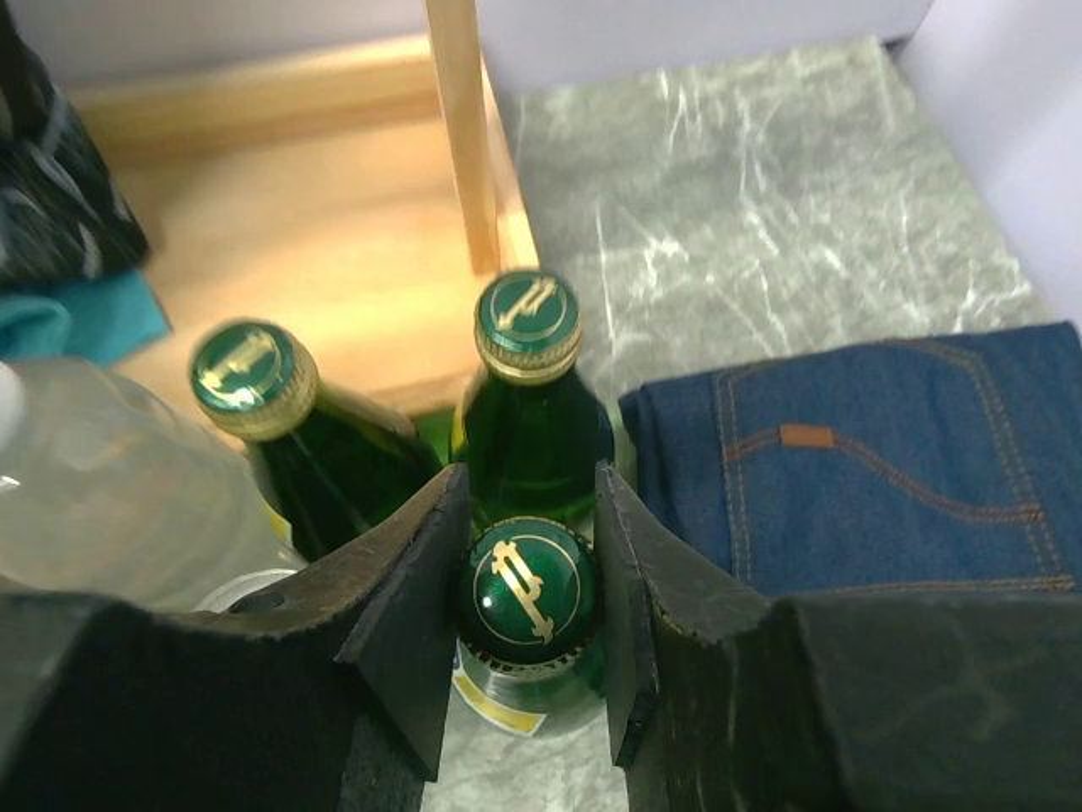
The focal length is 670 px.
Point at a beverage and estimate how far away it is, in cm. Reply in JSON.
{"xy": [528, 591], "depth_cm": 11.6}
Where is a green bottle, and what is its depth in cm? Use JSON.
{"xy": [344, 460], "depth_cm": 20.1}
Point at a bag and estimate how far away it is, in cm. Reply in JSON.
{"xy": [70, 227], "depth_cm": 33.0}
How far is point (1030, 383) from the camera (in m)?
0.334
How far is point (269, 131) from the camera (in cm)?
40.4
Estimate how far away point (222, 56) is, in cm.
37.6
